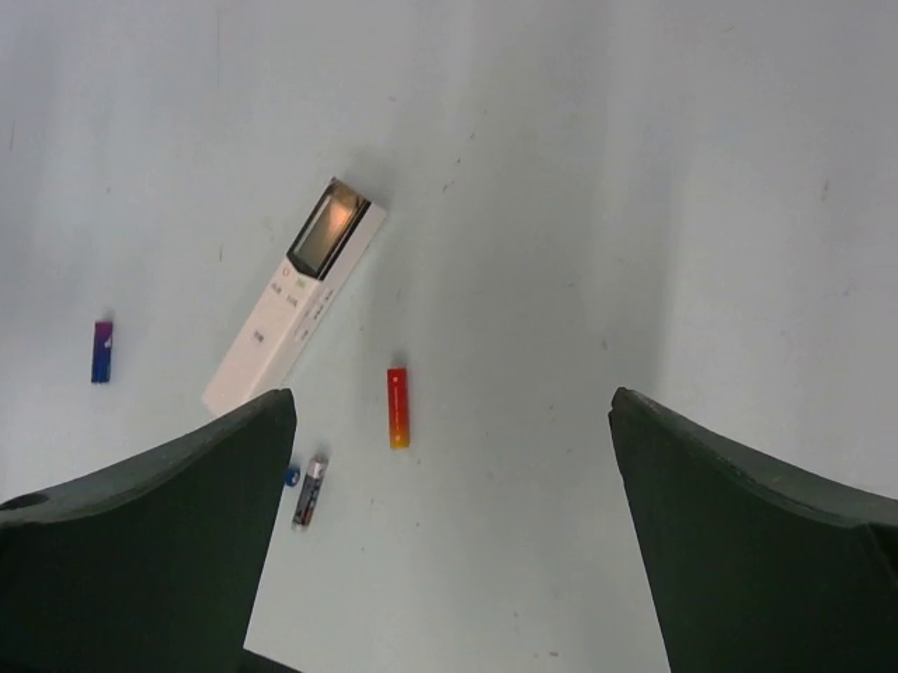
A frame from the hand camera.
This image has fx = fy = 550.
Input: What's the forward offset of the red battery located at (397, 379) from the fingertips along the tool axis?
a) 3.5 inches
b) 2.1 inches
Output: a) 3.5 inches
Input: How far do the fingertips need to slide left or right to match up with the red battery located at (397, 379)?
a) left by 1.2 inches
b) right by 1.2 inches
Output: a) left by 1.2 inches
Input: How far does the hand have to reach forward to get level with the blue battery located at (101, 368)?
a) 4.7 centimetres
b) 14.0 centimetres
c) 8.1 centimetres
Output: b) 14.0 centimetres
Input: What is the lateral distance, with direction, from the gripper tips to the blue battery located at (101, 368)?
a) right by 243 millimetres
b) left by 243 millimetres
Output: b) left by 243 millimetres
